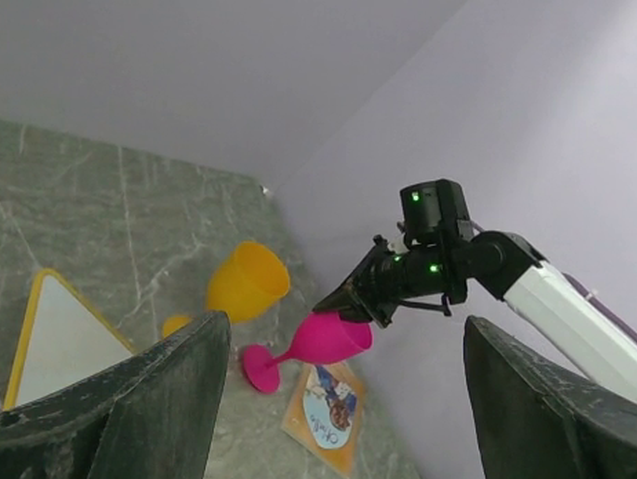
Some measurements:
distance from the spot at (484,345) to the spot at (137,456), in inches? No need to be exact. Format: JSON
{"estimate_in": 3}
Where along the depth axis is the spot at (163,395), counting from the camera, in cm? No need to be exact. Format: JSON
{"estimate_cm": 10}
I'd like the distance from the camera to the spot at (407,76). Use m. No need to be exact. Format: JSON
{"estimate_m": 1.02}
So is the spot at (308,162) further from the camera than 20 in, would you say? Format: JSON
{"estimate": true}
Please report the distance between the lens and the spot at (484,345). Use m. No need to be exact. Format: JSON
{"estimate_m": 0.13}
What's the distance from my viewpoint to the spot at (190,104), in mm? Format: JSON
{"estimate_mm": 889}
